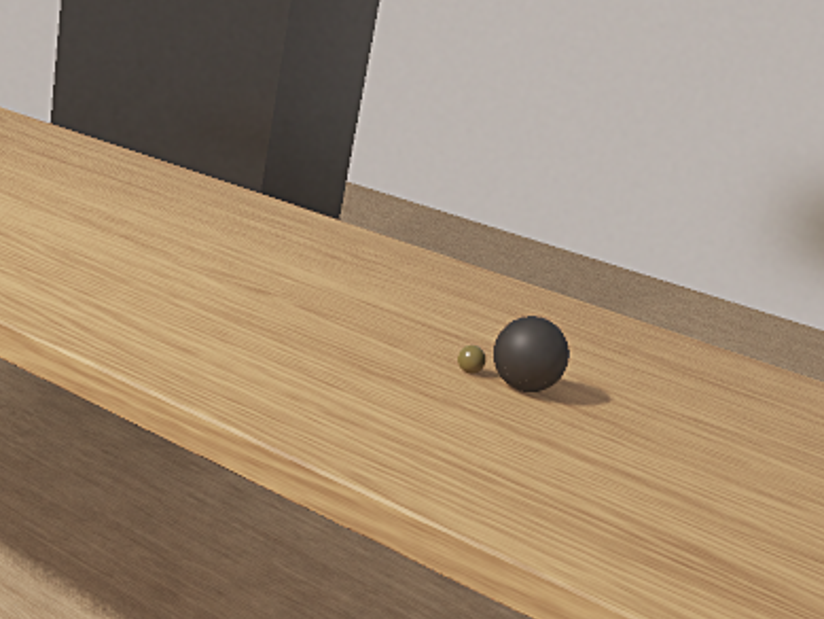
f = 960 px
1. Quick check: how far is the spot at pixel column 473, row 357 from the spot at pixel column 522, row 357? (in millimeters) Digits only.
55
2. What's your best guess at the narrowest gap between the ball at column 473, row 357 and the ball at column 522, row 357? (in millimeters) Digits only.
9
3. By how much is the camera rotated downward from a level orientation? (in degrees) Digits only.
15
